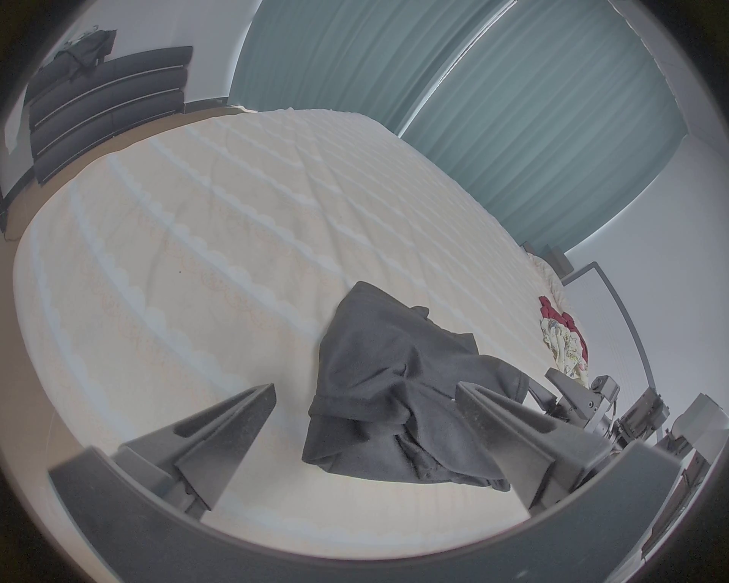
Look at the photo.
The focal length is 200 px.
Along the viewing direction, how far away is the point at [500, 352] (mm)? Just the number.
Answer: 328
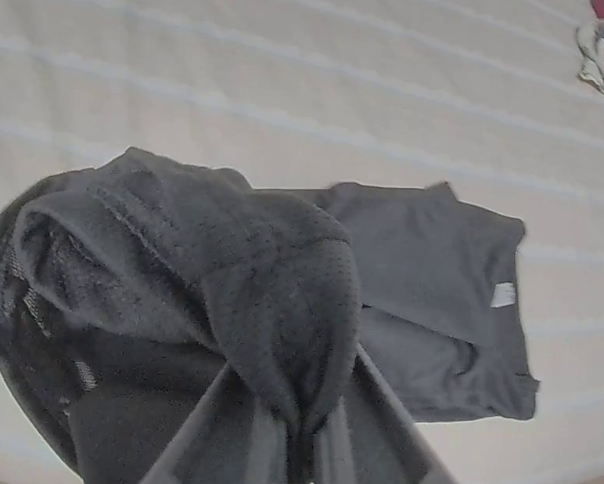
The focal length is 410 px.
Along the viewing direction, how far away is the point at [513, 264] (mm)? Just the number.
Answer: 387
